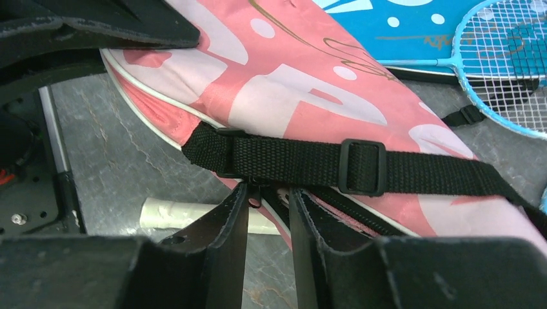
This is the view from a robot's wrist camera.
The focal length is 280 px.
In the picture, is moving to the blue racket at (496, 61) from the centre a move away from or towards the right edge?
towards
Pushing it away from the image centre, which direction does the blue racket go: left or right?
right
